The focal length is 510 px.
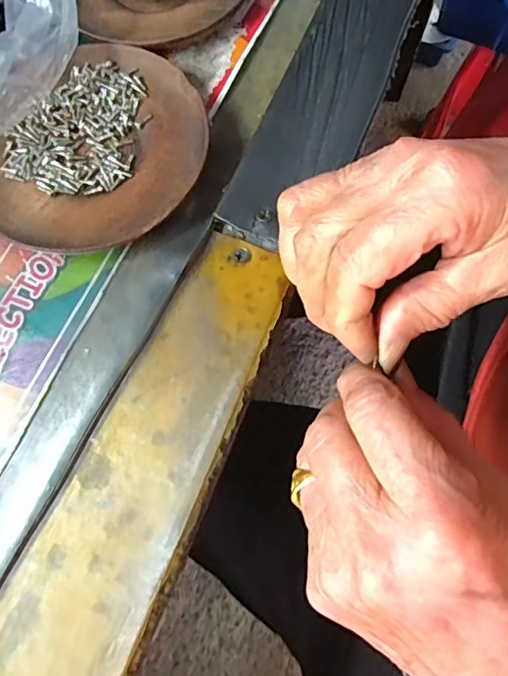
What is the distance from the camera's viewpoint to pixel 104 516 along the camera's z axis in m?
0.222

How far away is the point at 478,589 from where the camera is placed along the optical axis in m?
0.150

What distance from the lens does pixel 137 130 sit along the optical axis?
0.821ft

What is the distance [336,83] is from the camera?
250 mm

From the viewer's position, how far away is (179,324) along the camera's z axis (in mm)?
234

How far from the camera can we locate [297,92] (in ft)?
0.812

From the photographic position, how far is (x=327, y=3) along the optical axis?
0.256 m

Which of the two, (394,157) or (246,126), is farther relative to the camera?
(246,126)

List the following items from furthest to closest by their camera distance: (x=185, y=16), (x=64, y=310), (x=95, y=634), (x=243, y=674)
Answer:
(x=243, y=674) → (x=185, y=16) → (x=64, y=310) → (x=95, y=634)

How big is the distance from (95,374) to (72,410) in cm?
1.7

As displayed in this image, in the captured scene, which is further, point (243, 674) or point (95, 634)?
point (243, 674)

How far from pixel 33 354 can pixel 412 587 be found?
0.174 meters

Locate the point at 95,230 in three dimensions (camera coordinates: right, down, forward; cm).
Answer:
(-7.2, -5.1, 23.5)

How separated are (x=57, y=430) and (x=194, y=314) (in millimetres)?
73

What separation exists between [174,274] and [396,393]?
11.5 centimetres

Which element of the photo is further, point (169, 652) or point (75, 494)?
point (169, 652)

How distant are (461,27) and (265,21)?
0.772ft

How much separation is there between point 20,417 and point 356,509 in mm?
145

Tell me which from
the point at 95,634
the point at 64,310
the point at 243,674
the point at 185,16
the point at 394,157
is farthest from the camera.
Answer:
the point at 243,674

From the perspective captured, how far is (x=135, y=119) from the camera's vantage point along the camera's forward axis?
0.821 feet

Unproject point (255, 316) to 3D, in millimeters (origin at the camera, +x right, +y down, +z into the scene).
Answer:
(1, -12, 236)

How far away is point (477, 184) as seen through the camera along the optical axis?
0.485 ft

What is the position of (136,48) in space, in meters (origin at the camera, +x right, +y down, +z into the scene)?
(-0.061, -0.151, 0.250)
